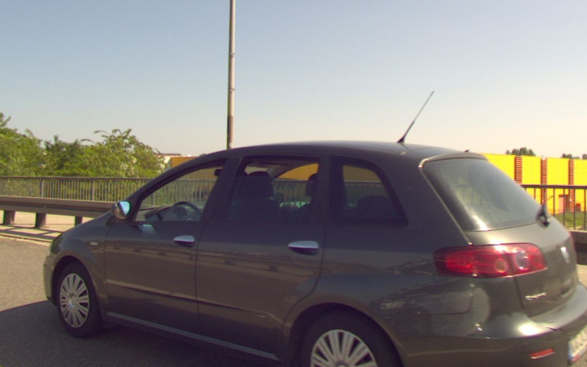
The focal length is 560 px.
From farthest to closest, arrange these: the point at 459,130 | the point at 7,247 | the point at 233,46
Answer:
the point at 233,46, the point at 7,247, the point at 459,130

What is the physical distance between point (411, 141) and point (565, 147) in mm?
761

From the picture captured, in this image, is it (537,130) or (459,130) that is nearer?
(537,130)

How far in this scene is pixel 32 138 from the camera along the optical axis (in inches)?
2168

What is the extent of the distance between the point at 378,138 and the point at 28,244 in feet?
28.5

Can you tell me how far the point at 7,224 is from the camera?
1256 centimetres

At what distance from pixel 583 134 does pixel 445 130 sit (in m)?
0.74

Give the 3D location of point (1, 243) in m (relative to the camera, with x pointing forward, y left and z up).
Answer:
(10.44, 5.44, -1.08)

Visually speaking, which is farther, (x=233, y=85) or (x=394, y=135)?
(x=233, y=85)

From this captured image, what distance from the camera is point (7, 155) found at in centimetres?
3599

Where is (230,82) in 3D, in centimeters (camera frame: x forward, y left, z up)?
(1265, 143, 225)

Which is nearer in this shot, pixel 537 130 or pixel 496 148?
pixel 496 148

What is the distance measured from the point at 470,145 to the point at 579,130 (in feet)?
1.66

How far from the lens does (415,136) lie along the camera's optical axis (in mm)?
3066

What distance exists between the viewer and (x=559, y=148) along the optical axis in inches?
104

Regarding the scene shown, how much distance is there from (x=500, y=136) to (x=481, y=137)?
0.09 metres

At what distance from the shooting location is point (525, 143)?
2.69 meters

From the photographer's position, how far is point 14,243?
10.2 metres

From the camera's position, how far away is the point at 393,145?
10.2 ft

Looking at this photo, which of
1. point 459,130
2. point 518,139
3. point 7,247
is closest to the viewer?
point 518,139

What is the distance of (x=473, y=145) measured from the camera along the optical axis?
9.21 ft

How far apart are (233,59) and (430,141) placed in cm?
1018

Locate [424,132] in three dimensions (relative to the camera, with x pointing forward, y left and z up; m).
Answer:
(3.23, -0.75, 0.29)
